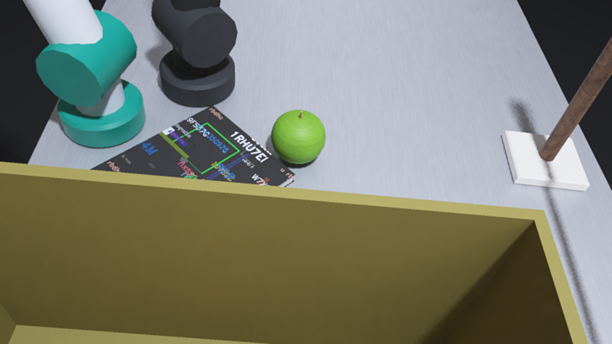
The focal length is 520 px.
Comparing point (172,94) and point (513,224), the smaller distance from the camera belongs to point (513,224).
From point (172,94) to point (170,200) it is 0.38m.
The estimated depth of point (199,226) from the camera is 0.34m.
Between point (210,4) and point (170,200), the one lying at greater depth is point (210,4).
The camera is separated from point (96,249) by 0.37m.
